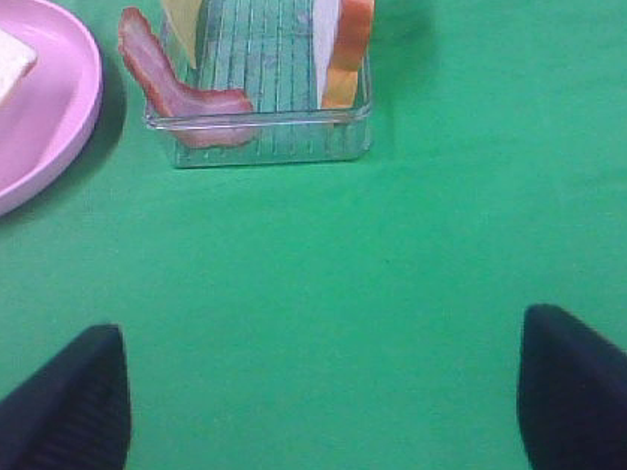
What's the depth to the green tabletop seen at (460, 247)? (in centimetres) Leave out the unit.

41.2

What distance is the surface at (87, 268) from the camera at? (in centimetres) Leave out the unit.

41.9

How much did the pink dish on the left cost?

I can't tell its price from the photo.

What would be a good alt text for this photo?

A wire-like basket holding a few food-like items sits beside a pink dish on a green surface, with dark gripper fingers in the lower corners.

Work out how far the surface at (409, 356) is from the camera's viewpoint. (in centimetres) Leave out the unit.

37.7

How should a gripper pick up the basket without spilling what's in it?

Grip it firmly by the rim, then lift it slowly and keep it level.

